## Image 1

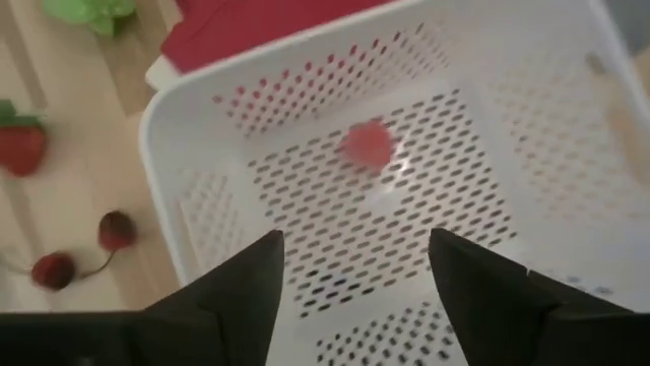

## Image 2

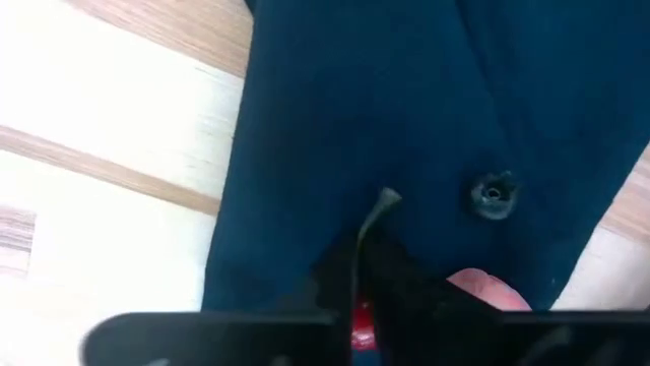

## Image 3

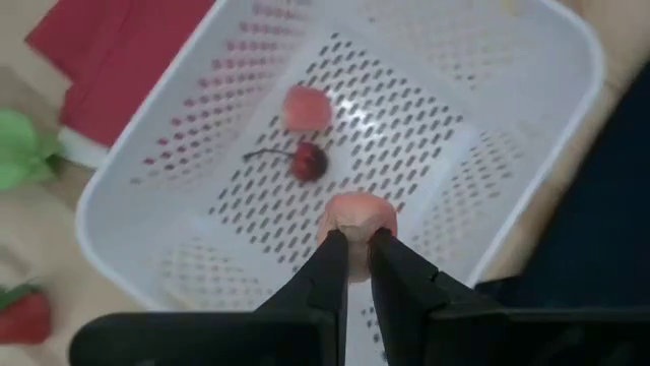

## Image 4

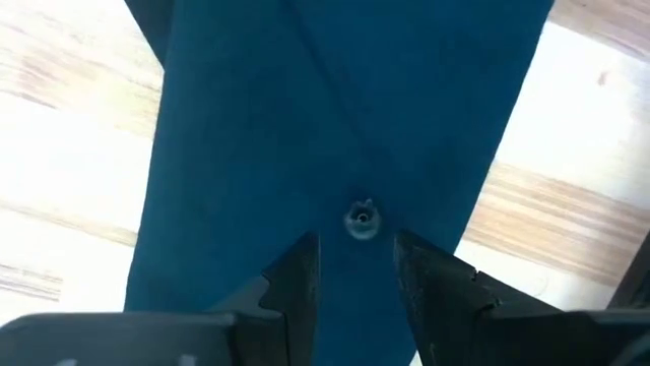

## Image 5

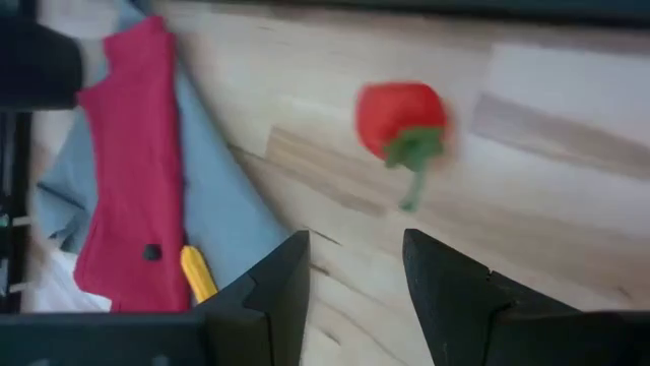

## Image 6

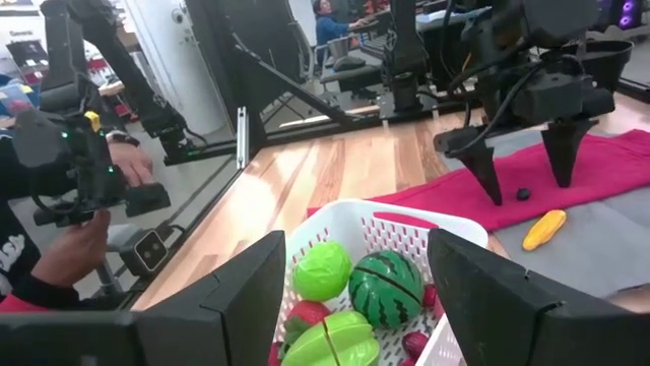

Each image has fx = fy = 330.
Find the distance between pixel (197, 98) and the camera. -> 3.755 meters.
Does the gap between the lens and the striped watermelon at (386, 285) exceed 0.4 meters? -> No.
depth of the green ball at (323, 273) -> 0.264 meters.
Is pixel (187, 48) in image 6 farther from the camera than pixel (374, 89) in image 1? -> Yes.
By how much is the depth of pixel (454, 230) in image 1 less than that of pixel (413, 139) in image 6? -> 0.411 meters.
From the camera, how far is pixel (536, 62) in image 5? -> 0.134 meters.
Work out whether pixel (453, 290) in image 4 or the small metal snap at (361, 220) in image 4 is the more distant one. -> The small metal snap at (361, 220) in image 4.
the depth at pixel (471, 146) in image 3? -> 0.217 meters.
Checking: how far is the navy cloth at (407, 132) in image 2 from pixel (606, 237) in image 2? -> 0.089 meters.
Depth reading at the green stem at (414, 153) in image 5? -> 0.140 meters.
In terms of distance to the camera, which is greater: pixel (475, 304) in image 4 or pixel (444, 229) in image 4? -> Pixel (444, 229) in image 4.
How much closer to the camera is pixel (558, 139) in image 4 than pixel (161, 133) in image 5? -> 0.123 meters.
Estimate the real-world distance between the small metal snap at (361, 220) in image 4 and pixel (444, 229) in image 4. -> 0.034 meters.
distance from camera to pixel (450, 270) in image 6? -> 0.090 meters.
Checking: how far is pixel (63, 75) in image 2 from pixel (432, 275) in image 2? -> 0.106 meters.
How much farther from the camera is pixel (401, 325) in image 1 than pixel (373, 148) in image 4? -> 0.083 meters.
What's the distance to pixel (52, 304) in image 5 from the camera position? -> 0.446 meters.
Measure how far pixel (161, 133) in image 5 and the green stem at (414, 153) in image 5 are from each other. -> 0.200 meters.
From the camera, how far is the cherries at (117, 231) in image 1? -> 0.195 meters.
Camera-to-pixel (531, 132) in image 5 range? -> 0.136 meters.
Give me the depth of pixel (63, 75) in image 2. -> 0.087 meters.
